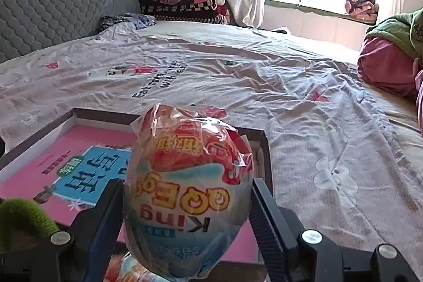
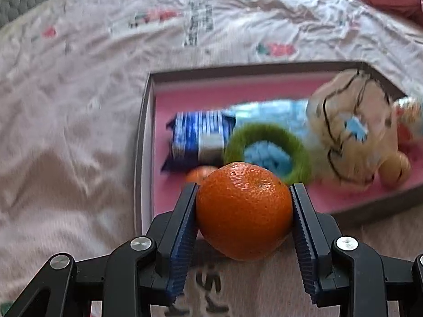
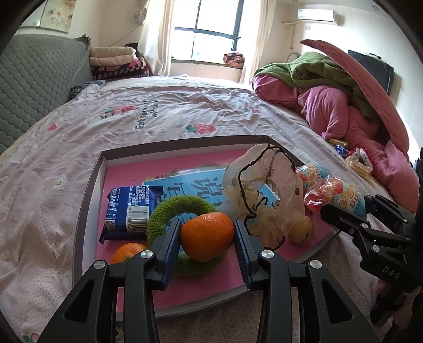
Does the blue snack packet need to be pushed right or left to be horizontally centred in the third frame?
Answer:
right
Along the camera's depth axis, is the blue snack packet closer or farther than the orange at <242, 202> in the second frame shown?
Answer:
farther
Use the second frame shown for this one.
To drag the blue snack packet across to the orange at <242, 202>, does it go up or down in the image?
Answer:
down
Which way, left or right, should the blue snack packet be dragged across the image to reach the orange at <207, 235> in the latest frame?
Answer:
right
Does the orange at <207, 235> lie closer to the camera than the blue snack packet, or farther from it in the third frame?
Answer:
closer
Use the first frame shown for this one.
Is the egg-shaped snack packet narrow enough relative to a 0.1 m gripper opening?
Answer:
yes
